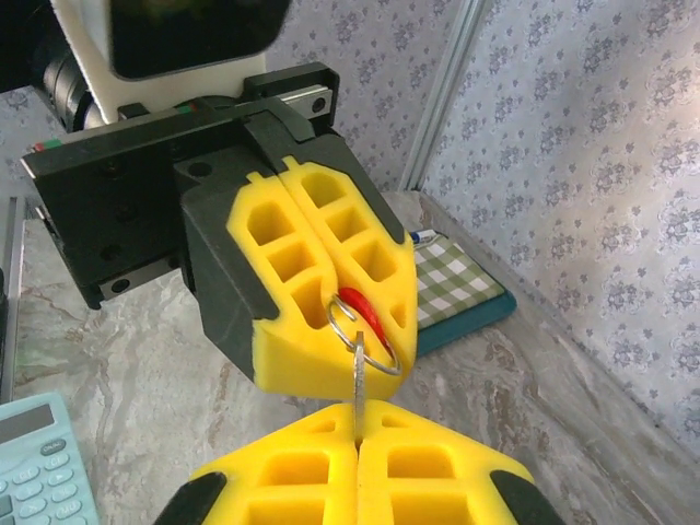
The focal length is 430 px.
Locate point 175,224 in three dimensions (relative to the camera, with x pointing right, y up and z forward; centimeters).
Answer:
(-5.4, 1.2, 13.1)

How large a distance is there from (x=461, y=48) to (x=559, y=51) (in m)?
0.199

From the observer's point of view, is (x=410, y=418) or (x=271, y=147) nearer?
(x=410, y=418)

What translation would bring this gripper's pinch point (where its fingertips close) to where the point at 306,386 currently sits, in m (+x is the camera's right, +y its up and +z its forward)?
(-0.013, 0.003, 0.019)

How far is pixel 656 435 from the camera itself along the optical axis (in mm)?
564

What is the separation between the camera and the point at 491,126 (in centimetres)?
78.9

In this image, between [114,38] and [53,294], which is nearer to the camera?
[114,38]

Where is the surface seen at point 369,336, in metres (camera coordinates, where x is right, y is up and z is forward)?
(0.004, -0.018, 0.106)

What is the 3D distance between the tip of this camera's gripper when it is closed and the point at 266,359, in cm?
2.8

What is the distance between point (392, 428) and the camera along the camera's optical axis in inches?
3.00

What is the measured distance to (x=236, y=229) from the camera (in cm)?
10.2

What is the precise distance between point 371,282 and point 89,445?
0.419 meters

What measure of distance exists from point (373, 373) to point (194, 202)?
0.060m

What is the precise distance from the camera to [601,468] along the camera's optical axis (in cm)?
50.4

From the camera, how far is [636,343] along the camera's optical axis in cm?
61.4

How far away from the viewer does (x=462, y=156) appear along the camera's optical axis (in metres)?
0.865

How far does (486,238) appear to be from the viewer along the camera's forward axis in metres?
0.835

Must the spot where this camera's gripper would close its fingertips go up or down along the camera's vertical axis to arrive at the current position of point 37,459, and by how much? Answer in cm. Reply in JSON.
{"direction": "down", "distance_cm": 13.2}

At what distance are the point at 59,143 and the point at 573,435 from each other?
0.608m

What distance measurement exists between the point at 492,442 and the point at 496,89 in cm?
60.0

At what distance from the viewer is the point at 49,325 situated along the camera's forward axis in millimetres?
488

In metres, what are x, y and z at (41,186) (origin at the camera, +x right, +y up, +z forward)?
(-0.070, 0.017, 0.095)

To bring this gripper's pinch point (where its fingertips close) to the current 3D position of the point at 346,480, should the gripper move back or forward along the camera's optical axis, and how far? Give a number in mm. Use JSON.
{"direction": "back", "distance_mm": 32}

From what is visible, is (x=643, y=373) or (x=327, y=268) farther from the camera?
(x=643, y=373)

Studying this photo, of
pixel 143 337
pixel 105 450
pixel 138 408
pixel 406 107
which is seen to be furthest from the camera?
pixel 406 107

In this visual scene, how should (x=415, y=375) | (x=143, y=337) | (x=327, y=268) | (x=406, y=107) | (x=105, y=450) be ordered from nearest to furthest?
(x=327, y=268)
(x=105, y=450)
(x=143, y=337)
(x=415, y=375)
(x=406, y=107)

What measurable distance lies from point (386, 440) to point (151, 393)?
45.3 cm
